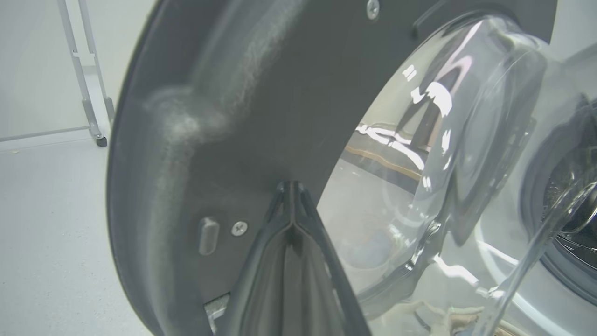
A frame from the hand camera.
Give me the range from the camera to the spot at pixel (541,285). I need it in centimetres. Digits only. 33.8
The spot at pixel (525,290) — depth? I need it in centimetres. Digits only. 35.3
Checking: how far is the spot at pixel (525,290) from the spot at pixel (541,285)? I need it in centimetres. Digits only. 2.5
